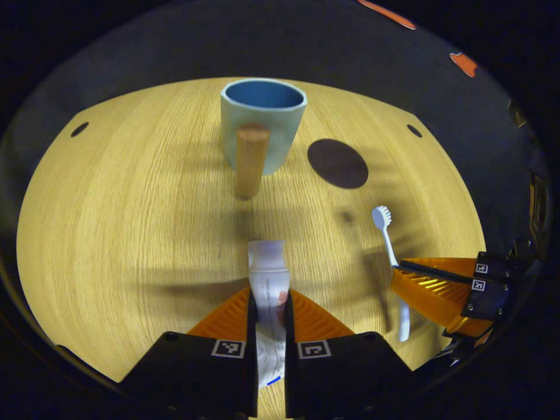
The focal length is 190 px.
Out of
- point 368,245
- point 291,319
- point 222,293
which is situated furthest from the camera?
point 368,245

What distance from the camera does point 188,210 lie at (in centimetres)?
18.3

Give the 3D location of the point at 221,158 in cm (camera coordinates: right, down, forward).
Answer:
(-7.2, -7.5, 21.9)

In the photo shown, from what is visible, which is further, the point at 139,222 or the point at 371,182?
the point at 371,182

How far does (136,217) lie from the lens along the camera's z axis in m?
0.17

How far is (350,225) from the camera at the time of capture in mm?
216

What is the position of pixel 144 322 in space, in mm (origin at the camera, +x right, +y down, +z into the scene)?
(-136, 132, 119)

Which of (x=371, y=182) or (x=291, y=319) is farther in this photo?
(x=371, y=182)

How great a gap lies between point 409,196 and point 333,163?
0.15m

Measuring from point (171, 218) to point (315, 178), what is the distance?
182 mm

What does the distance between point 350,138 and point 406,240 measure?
8.39 inches

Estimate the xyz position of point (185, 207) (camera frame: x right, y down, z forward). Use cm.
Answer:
(-10.3, -0.4, 18.4)

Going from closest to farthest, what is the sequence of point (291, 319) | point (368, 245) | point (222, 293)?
point (291, 319) < point (222, 293) < point (368, 245)

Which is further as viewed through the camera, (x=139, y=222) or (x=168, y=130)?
(x=168, y=130)

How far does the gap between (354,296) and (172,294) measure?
19.4 centimetres

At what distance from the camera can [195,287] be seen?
0.15 metres

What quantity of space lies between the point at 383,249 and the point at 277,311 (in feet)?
0.54

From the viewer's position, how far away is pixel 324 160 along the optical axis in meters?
0.25

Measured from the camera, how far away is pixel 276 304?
0.391 ft

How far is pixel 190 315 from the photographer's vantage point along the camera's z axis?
0.14 metres

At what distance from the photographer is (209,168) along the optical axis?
8.28 inches

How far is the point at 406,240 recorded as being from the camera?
22.6cm

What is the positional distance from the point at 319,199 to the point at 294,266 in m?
0.10
